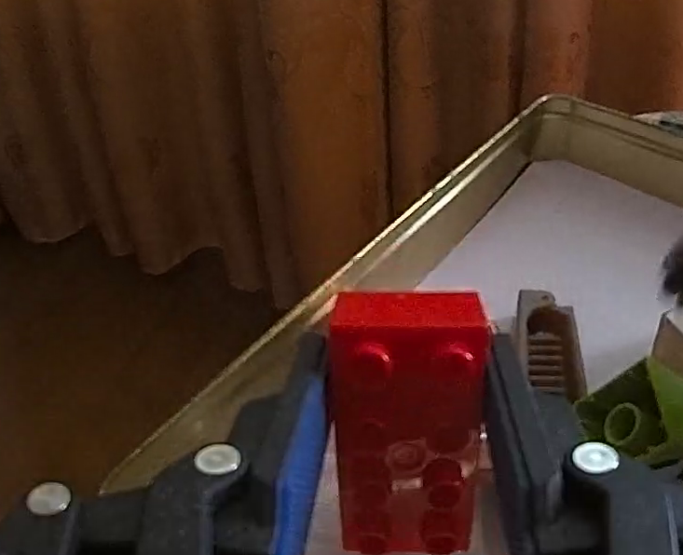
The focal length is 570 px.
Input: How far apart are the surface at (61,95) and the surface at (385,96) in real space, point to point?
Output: 61.1cm.
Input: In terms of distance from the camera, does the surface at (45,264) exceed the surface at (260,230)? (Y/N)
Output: Y.
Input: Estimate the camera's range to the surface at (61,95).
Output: 91.5cm.
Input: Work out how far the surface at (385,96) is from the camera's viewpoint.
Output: 72.3cm.
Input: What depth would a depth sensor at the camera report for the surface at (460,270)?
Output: 24.7cm.
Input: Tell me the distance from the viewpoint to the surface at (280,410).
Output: 9.6cm.
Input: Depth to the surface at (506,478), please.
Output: 8.3cm.
